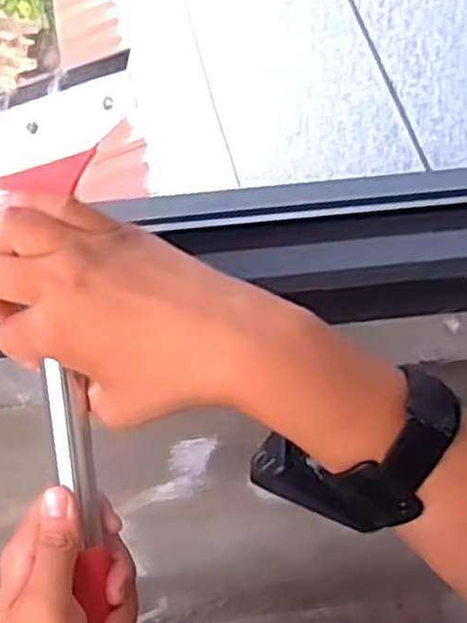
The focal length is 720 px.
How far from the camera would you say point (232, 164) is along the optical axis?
5.814 ft

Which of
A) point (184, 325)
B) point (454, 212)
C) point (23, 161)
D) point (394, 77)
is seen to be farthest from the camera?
point (394, 77)

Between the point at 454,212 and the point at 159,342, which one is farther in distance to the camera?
the point at 454,212

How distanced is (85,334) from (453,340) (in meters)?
0.26

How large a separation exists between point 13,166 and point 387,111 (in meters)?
0.71

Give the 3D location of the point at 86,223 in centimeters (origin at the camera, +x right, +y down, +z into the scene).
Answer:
(-6.7, -3.9, 33.3)

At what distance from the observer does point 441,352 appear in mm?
470

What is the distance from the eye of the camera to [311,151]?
1.26 meters

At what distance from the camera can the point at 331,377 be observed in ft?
1.00

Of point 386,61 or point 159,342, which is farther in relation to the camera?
point 386,61

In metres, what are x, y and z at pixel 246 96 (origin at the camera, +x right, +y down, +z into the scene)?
(0.019, -0.492, 1.843)

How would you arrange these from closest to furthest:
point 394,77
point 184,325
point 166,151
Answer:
1. point 184,325
2. point 394,77
3. point 166,151

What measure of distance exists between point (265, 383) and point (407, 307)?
8.98 inches

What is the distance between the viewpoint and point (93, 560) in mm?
334

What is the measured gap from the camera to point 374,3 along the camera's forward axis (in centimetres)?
99.4

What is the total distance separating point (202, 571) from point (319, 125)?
0.76 m

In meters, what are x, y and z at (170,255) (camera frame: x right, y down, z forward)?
(-0.029, -0.024, 0.332)

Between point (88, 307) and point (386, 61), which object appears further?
point (386, 61)

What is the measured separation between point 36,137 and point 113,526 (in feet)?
0.63

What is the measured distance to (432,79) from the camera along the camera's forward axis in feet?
2.83

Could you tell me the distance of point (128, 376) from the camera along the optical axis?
1.030ft

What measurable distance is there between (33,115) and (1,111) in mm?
15

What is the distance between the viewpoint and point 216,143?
73.88 inches
